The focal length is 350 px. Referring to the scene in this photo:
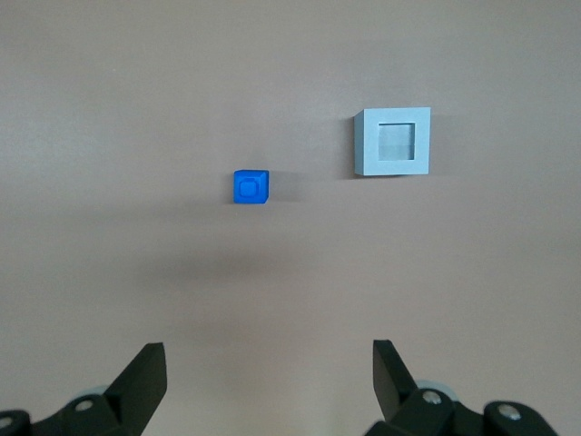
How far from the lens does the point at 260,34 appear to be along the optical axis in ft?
1.737

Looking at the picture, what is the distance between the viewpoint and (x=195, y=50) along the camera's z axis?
534mm

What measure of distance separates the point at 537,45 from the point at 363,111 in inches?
12.14

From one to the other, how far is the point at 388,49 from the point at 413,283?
38.0 cm

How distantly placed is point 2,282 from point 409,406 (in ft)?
2.411

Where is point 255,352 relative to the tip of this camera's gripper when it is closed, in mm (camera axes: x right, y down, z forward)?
(-59, 184, 462)

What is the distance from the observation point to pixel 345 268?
0.591 metres

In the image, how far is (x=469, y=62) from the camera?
1.758 ft

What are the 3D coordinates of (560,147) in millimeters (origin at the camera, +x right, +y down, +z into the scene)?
(428, -114, 557)

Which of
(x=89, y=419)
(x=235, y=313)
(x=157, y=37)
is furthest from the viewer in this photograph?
(x=235, y=313)

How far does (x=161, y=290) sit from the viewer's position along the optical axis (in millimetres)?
598

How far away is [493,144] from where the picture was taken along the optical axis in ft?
1.825

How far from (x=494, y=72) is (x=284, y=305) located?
504mm

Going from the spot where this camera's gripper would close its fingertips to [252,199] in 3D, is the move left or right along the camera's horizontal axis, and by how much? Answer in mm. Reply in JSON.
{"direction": "left", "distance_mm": 52}

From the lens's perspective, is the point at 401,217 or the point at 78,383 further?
the point at 78,383

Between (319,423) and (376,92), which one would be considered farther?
(319,423)

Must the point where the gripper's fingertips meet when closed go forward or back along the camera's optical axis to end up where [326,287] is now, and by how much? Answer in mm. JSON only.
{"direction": "forward", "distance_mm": 442}

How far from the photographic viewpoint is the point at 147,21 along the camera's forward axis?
1.728 feet

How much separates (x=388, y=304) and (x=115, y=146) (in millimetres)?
522

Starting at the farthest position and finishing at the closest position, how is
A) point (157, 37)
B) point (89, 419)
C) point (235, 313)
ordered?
1. point (235, 313)
2. point (157, 37)
3. point (89, 419)

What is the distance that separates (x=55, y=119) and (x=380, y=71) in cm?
51.8

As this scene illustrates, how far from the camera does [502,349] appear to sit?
2.019ft

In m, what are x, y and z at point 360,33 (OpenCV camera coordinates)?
(0.101, -0.282, 0.529)

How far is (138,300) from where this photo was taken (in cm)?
60.1

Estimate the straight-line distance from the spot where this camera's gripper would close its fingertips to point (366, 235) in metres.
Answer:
0.446

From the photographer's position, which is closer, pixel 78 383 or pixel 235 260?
pixel 235 260

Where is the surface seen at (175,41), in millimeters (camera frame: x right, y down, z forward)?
(-182, -271, 531)
